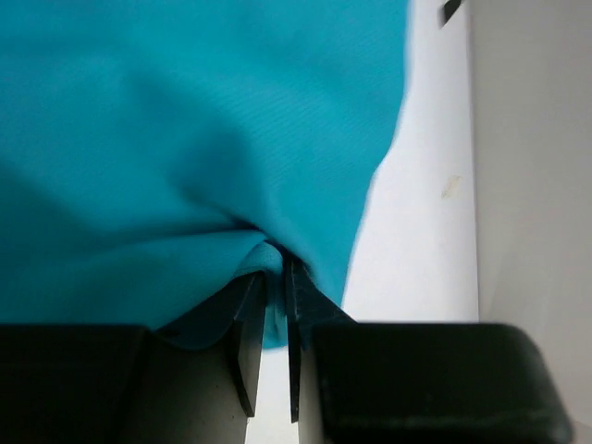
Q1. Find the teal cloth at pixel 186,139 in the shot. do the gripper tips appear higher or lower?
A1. lower

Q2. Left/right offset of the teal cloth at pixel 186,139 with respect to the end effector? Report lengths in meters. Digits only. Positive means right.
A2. -0.029

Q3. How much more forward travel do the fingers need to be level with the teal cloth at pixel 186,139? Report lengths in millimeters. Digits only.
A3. 18

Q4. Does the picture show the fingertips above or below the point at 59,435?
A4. above

